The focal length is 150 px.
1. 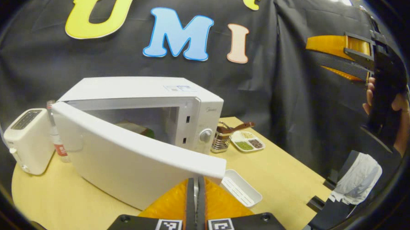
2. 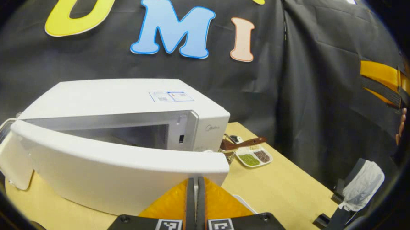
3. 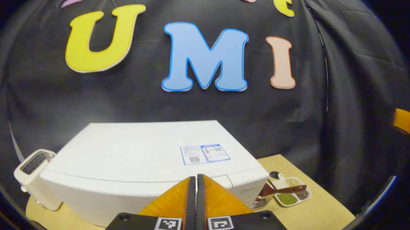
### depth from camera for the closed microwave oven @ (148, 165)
22.4 centimeters.

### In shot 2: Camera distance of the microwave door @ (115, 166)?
11.4 centimeters.

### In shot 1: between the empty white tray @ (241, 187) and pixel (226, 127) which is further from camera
Pixel (226, 127).

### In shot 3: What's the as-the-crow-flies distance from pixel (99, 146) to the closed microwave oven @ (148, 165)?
13.9 centimeters.

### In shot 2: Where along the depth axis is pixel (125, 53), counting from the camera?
44.9 centimeters.

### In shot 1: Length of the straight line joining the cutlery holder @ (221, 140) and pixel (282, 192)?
34.4 centimeters.

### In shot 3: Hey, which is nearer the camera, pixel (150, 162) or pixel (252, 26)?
Pixel (150, 162).

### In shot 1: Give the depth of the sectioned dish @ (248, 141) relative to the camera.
70.5 centimeters.

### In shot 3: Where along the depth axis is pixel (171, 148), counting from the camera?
28.5 centimeters.

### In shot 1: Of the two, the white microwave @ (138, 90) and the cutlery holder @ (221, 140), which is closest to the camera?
The white microwave.

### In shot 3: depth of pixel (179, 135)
34.4 centimeters.

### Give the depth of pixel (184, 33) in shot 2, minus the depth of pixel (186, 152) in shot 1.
37.9 centimeters.

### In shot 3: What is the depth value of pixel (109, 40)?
38.5 centimeters.

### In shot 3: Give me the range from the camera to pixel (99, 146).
25.6 centimeters.

